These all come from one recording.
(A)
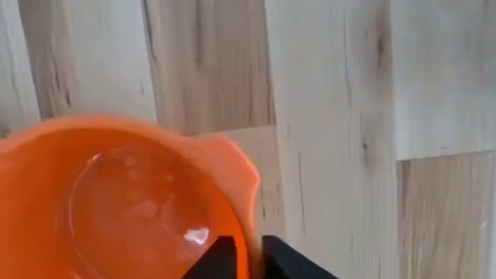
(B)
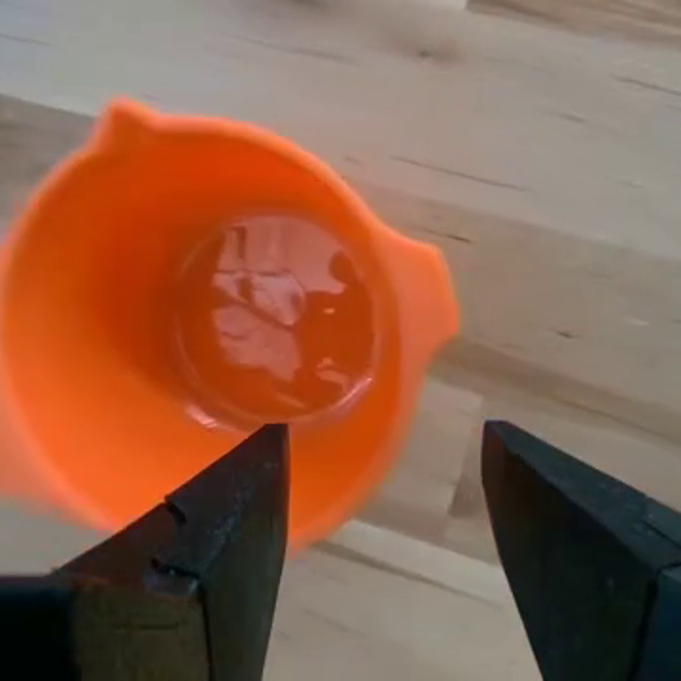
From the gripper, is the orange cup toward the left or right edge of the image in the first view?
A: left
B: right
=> A
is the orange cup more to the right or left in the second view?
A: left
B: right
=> A
